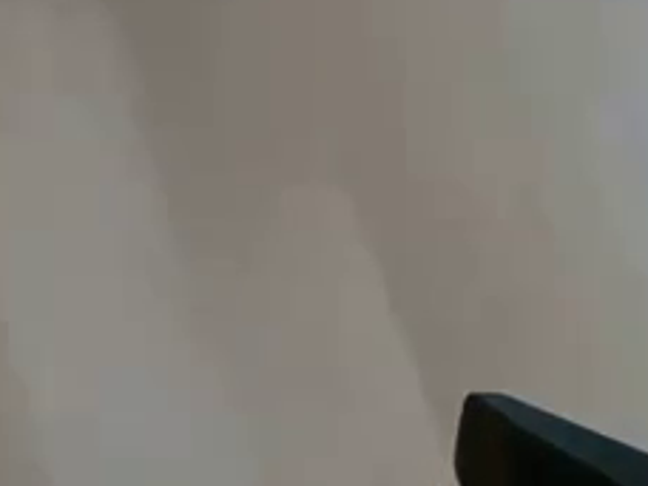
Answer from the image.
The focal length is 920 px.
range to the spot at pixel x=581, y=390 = 0.248 meters
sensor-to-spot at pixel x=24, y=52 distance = 0.228 meters
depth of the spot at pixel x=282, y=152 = 0.245 meters
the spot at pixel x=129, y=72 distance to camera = 0.238 meters
